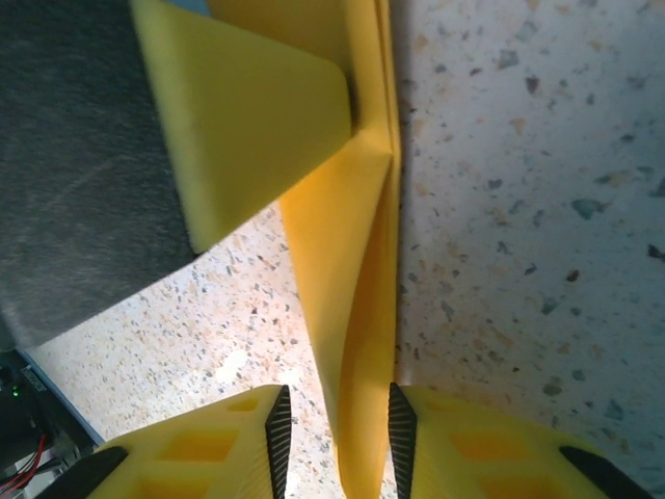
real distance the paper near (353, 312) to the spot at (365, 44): 5.7 centimetres.
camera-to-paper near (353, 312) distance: 9.7 centimetres.
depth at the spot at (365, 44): 7.6 centimetres.
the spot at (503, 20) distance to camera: 6.3 centimetres.
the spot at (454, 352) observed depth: 8.7 centimetres.
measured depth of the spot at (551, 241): 6.8 centimetres.
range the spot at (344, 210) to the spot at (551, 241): 4.1 centimetres.
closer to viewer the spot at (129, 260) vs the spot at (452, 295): The spot at (129, 260).
